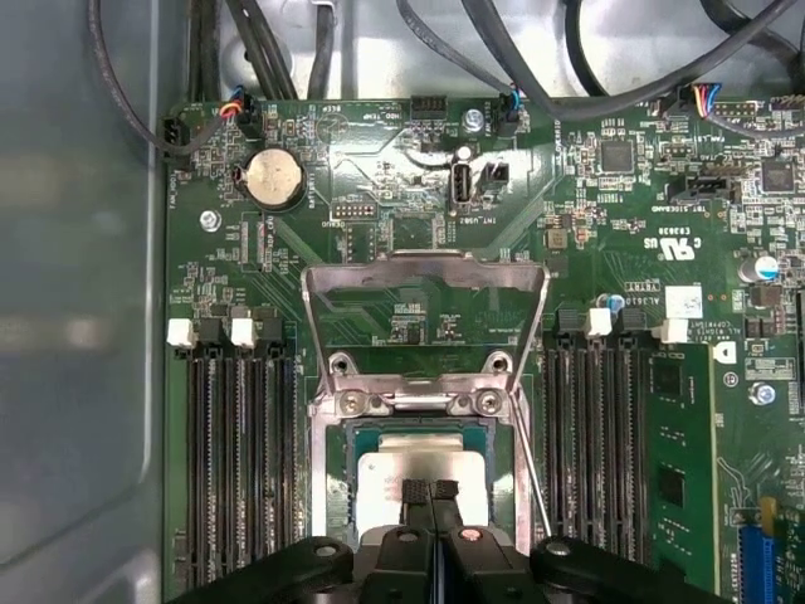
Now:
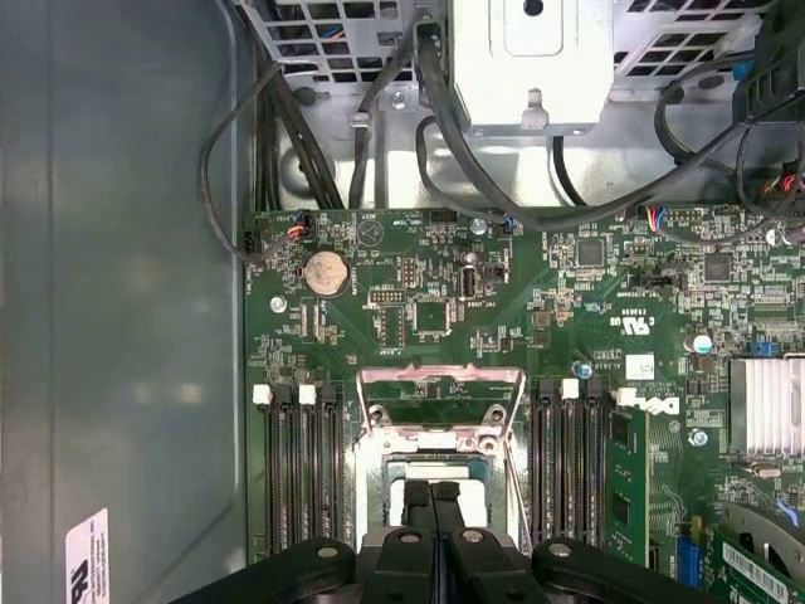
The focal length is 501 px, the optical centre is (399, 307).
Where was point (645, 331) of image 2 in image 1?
[689, 256]
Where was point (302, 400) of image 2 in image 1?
[236, 340]
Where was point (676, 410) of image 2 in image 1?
[732, 359]
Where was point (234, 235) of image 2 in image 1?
[152, 122]
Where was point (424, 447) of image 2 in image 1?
[403, 407]
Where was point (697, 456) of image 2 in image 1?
[762, 418]
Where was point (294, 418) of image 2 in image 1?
[229, 371]
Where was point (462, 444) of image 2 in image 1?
[454, 404]
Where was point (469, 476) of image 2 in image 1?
[464, 446]
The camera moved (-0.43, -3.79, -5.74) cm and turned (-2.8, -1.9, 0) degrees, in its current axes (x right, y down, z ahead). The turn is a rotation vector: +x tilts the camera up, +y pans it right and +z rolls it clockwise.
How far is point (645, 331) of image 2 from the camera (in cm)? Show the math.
Same point in image 1: (689, 256)
Lens distortion: small
Without the rotation = (689, 256) rotated by (2.8, 1.9, 0) degrees = (714, 230)
Disparity in y = 230 - 331 = -101 px
Pixels from centre = 230 - 307 = -77 px
Depth = (focal length * move down - pixels from centre * move ahead) / disparity = (501 * (-3.79) - (-77) * (-5.74)) / (-101) = (-1898.79 - 441.98) / (-101) = -2340.77 / (-101) = 23.2 cm
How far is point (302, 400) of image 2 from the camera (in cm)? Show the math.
Same point in image 1: (236, 340)
Lens distortion: small
Without the rotation = (236, 340) rotated by (2.8, 1.9, 0) degrees = (254, 315)
Disparity in y = 315 - 400 = -85 px
Pixels from centre = 315 - 307 = 8 px
Depth = (focal length * move down - pixels from centre * move ahead) / disparity = (501 * (-3.79) - 8 * (-5.74)) / (-85) = (-1898.79 - (-45.92)) / (-85) = -1852.87 / (-85) = 21.8 cm
